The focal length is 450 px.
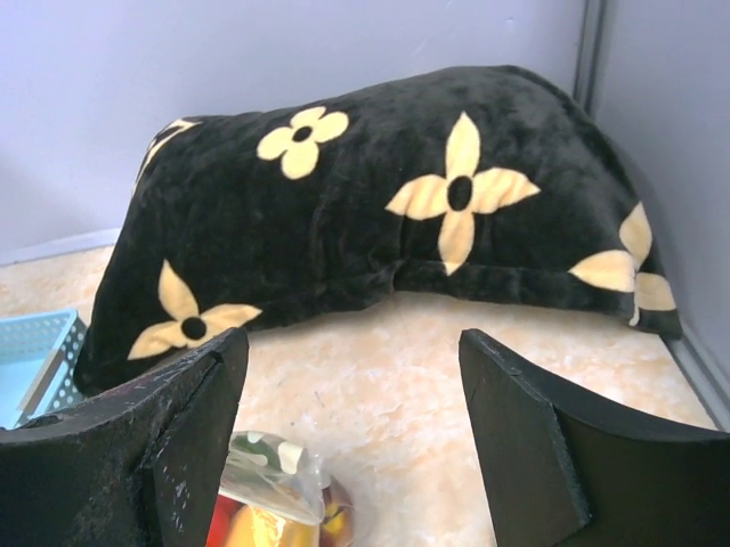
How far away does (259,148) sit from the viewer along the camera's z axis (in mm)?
499

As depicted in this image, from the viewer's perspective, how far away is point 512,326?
51.6cm

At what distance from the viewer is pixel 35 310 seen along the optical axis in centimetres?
71.8

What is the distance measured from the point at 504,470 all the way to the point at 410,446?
35.5 cm

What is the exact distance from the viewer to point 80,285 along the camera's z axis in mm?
741

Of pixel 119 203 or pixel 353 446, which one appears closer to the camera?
pixel 353 446

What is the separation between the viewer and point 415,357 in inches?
20.19

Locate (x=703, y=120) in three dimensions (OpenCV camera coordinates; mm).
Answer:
(326, -151, 425)

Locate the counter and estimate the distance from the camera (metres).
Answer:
[376, 393], 0.489 metres

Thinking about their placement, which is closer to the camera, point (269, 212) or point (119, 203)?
point (269, 212)

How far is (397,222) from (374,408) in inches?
7.85

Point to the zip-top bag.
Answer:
[268,465]

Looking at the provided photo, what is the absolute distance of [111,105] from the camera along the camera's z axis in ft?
2.212

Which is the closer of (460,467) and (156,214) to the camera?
(460,467)

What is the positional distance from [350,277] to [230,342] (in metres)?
0.368

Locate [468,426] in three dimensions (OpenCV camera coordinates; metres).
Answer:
(0.103, 0.149, 0.444)

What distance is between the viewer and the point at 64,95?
661mm

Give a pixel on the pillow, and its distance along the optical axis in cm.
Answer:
(376, 217), 46.9 cm

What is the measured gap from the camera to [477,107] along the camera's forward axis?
48.6cm

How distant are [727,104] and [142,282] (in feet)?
1.969
